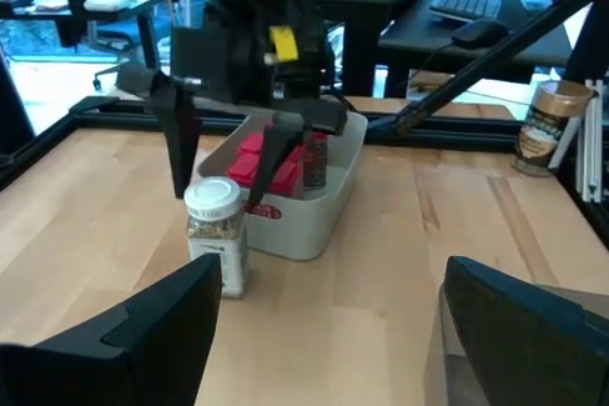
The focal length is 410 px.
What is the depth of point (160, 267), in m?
0.403
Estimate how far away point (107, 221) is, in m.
0.461
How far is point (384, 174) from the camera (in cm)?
53.8
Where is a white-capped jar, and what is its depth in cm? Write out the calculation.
Pixel: (216, 235)
Opposite edges: (189, 241), (246, 235)
Size in the image = √((246 − 189)² + (241 − 235)²) = 57 px
Real size ≈ 4.6 cm
Depth = focal length × real size / size in the image = 410 × 4.6 / 57 = 33.1 cm
